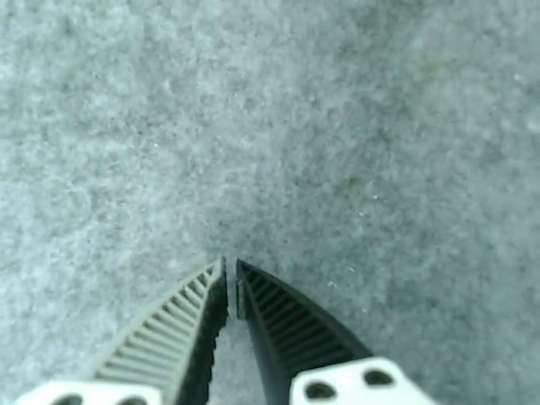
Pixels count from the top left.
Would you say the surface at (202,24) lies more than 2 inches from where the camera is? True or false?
true
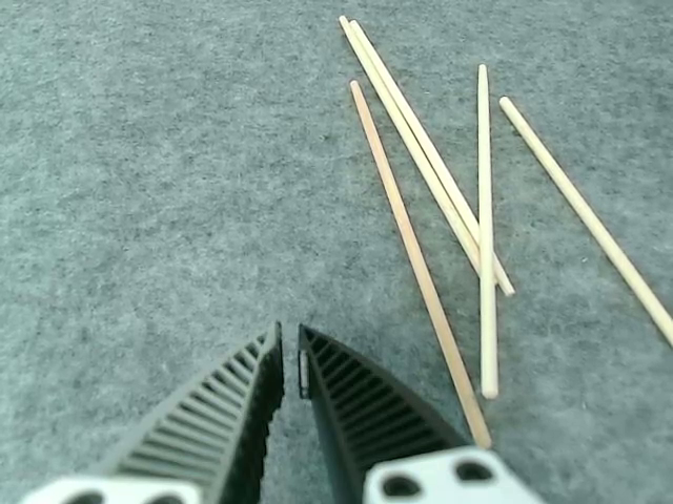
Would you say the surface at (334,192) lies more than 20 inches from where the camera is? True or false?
false
